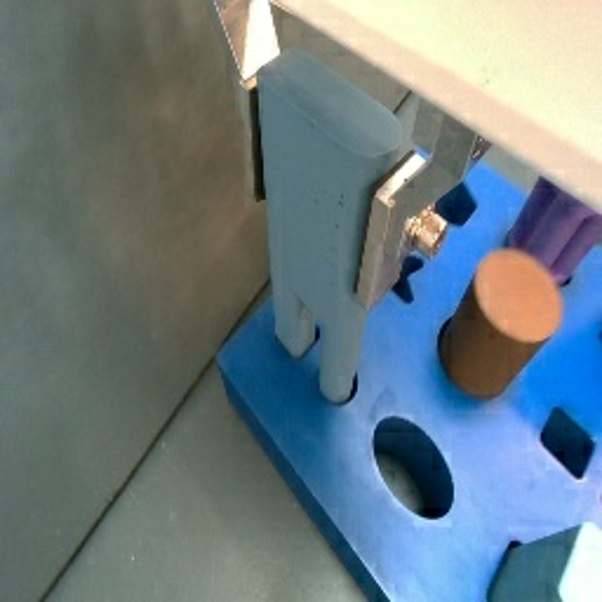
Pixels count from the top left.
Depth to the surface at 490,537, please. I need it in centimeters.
17.7

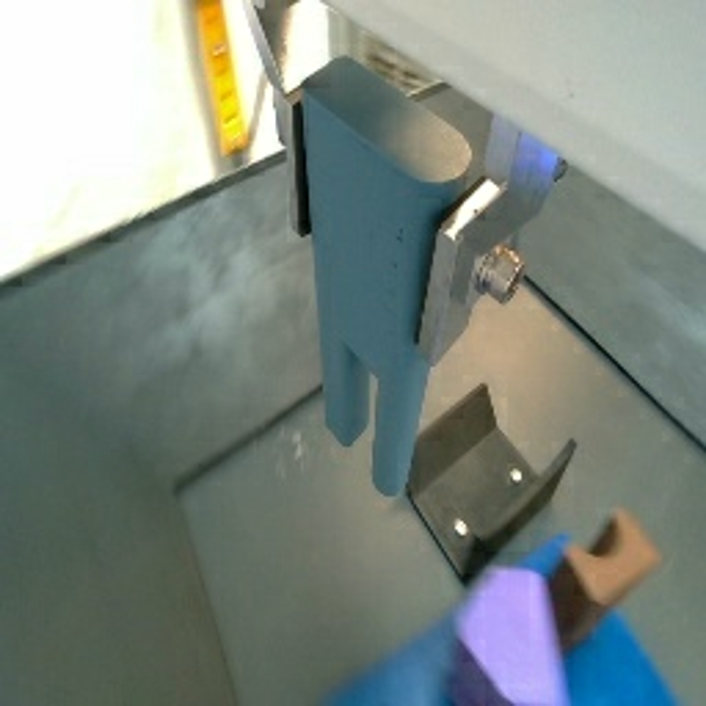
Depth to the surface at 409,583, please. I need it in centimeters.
40.1

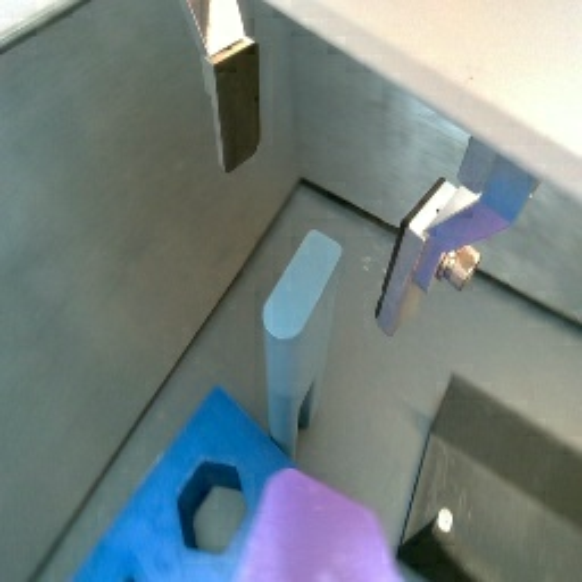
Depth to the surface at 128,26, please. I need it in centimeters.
29.7

